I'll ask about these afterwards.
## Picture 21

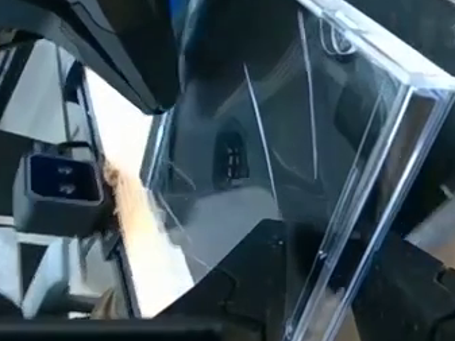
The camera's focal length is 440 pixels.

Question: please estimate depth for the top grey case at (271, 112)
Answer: 0.124 meters.

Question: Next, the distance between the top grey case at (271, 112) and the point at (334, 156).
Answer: Roughly 0.030 meters.

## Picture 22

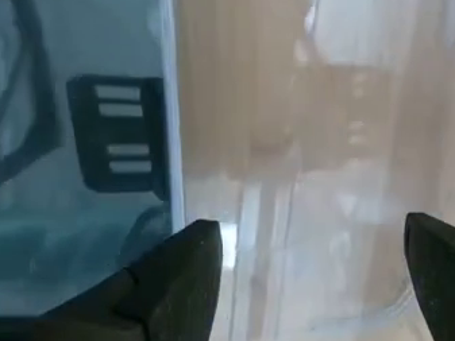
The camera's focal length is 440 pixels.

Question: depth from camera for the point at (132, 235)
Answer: I'd say 0.154 meters.

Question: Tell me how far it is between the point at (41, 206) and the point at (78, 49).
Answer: Close to 0.052 meters.

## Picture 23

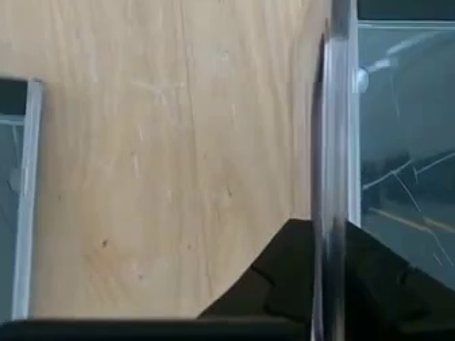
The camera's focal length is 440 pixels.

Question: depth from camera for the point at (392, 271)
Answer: That's 0.071 meters.

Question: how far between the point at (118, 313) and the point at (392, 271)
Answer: 0.133 meters

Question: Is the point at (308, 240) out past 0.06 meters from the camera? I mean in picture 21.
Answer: Yep

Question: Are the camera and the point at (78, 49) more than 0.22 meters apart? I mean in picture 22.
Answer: Nope

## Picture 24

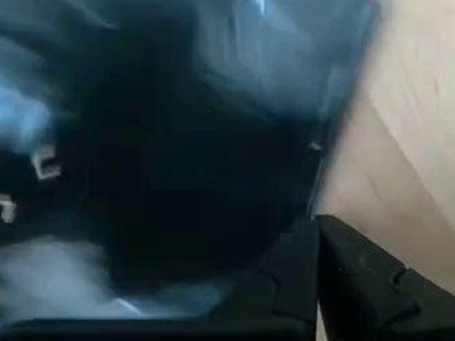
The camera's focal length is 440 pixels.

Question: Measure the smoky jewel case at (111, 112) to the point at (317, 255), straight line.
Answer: About 0.099 meters, straight-line.

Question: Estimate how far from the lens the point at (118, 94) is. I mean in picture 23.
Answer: Roughly 0.171 meters from the viewpoint.

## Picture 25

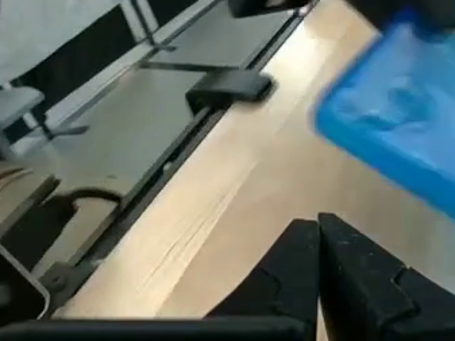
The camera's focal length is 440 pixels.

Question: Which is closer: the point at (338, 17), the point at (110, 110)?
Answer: The point at (338, 17), it seems.

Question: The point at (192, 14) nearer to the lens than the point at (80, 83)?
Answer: Nope

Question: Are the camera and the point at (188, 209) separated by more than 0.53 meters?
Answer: Nope

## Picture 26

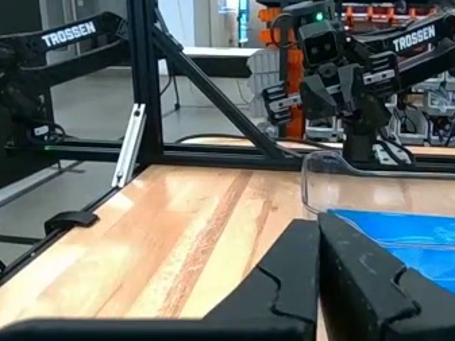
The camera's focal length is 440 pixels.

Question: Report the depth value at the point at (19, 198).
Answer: 2.844 meters from the camera.

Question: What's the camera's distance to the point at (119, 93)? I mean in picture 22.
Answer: 0.137 meters.

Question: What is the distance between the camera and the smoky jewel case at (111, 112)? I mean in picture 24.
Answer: Around 0.154 meters.

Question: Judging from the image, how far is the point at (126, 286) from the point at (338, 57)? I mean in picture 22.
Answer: Around 0.100 meters, point to point.

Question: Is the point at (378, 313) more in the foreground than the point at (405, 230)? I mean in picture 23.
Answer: Yep

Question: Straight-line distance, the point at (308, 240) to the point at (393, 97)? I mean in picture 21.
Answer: Best guess: 0.038 meters.

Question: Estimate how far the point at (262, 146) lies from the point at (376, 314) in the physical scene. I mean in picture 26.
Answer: roughly 0.671 meters

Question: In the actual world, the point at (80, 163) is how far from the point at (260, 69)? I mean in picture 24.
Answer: Somewhere around 0.070 meters.

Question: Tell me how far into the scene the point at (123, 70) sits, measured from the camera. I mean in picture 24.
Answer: 0.154 meters, roughly.

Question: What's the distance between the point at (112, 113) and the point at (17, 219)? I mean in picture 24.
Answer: Looks like 0.051 meters.

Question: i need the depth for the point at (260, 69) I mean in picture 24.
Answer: Close to 0.137 meters.

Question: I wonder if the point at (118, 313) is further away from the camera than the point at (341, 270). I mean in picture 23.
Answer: Yep

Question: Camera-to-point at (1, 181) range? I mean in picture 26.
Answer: The point at (1, 181) sits about 2.916 meters away.

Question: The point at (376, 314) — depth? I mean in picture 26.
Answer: Maybe 0.061 meters.

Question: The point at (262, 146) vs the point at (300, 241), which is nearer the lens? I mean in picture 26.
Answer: It's the point at (300, 241).

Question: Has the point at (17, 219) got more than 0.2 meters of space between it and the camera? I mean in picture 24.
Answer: Nope

